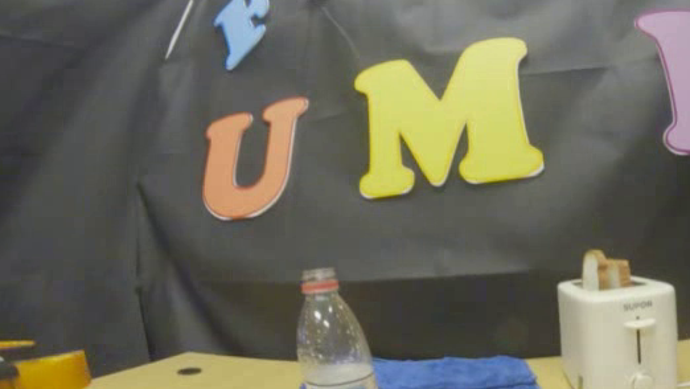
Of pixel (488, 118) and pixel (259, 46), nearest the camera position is pixel (488, 118).
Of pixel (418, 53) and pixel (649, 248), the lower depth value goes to pixel (649, 248).
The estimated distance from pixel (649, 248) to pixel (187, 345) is 115.1 cm.
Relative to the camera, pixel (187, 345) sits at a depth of 107.5 cm.
